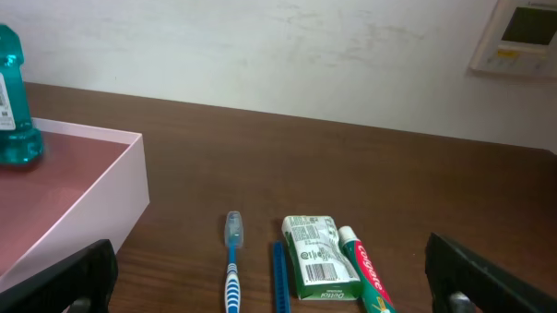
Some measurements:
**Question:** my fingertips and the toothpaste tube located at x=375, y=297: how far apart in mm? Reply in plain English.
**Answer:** 210 millimeters away.

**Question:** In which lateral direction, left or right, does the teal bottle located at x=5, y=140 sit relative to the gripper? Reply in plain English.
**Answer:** The teal bottle? left.

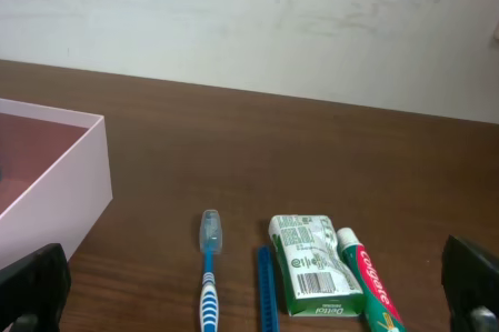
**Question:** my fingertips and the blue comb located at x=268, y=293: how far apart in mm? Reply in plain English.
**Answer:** 197 millimeters away.

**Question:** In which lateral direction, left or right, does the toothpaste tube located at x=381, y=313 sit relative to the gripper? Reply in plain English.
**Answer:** The toothpaste tube located at x=381, y=313? right.

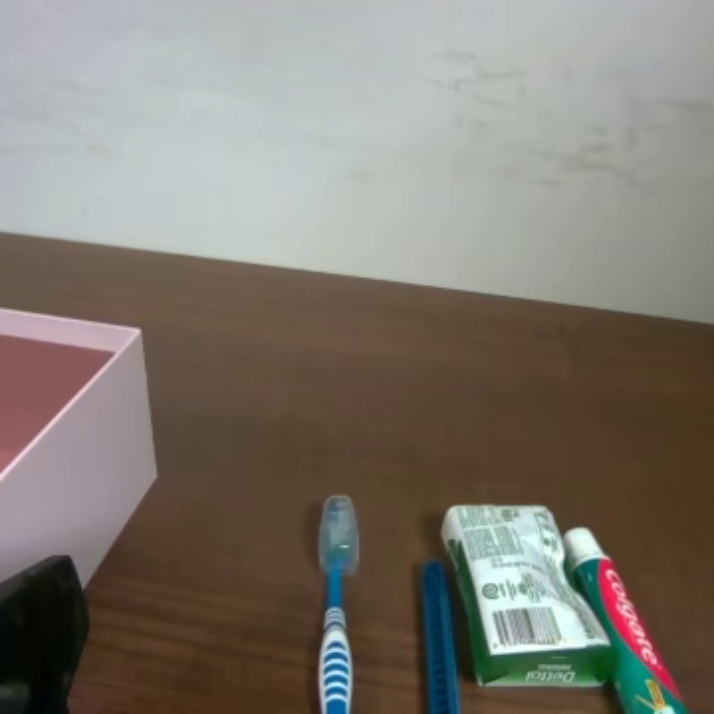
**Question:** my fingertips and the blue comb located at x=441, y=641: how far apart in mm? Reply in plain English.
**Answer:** 197 millimeters away.

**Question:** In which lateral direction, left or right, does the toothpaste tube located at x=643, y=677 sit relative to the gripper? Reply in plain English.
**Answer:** The toothpaste tube located at x=643, y=677? right.

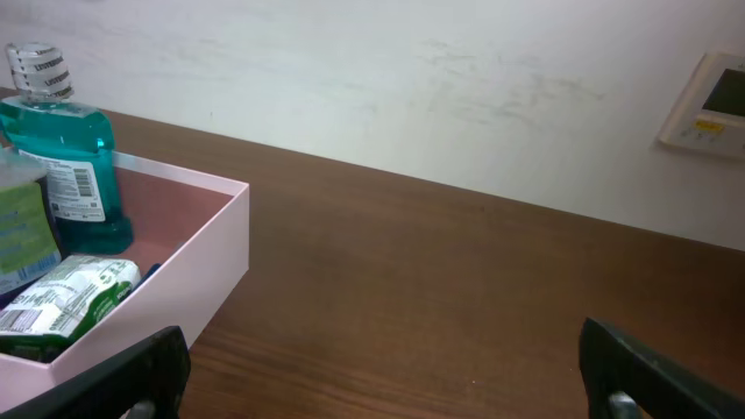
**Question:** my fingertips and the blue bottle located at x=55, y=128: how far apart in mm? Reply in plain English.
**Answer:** 312 millimeters away.

